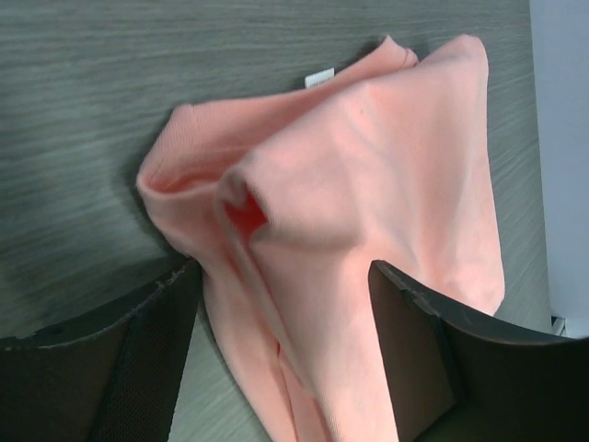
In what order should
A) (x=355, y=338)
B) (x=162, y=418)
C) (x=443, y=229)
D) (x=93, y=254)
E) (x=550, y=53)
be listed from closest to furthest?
1. (x=162, y=418)
2. (x=93, y=254)
3. (x=355, y=338)
4. (x=443, y=229)
5. (x=550, y=53)

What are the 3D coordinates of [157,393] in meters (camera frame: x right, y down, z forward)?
(-0.039, 0.048, 0.101)

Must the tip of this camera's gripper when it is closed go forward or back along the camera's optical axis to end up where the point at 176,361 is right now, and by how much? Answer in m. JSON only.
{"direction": "back", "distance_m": 0.033}

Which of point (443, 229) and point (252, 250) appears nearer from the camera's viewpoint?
point (252, 250)

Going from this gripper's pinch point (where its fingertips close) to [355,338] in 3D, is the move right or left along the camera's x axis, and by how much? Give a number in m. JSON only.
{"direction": "right", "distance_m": 0.031}

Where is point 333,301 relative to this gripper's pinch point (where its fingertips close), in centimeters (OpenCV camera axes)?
(2.0, 1.6, 0.8)

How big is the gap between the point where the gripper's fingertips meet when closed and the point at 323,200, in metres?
0.032

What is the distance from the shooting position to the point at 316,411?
16.1cm

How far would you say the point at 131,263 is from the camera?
0.134 metres

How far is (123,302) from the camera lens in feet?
0.317

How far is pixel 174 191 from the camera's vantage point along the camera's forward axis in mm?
139

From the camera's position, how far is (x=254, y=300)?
0.149 m

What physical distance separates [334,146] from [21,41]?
11.8 centimetres

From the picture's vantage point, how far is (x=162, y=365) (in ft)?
0.343

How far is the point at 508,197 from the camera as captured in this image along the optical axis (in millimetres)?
397

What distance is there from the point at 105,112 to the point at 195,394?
4.64 inches

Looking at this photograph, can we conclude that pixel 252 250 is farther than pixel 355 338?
No

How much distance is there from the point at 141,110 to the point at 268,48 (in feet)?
0.240

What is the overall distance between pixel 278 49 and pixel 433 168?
4.72 inches

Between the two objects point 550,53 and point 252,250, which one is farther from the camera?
point 550,53

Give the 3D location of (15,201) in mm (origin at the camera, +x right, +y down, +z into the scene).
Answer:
(-87, -7, 111)

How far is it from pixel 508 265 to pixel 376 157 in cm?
30.0

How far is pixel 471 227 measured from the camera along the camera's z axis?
0.885ft

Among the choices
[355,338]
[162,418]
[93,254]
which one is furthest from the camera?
[355,338]

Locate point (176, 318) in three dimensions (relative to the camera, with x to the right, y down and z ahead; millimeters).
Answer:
(-39, 31, 116)

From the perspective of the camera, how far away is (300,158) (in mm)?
149

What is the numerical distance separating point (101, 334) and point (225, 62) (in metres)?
0.127
